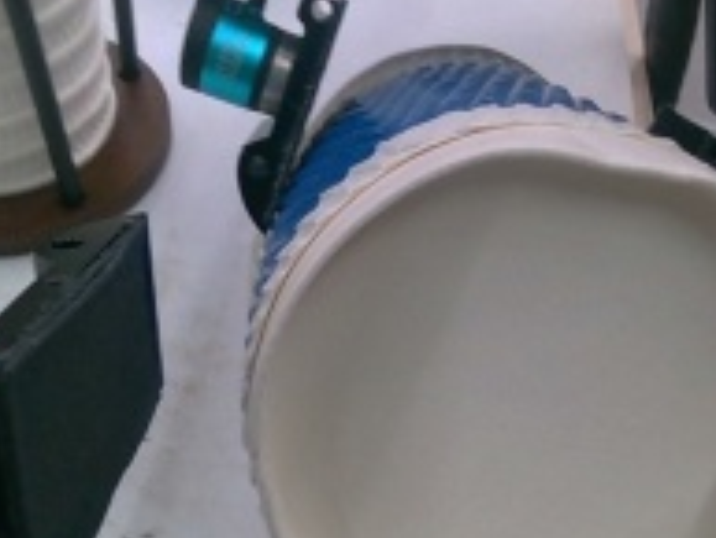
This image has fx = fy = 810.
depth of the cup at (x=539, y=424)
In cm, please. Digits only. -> 8.8
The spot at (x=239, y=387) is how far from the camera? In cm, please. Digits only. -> 23.9
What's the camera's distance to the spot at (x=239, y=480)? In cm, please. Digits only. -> 22.2
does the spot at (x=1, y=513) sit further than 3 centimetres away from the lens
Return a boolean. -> True
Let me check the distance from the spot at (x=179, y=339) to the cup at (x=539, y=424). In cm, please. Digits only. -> 17.5
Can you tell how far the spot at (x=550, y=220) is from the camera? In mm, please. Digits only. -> 71
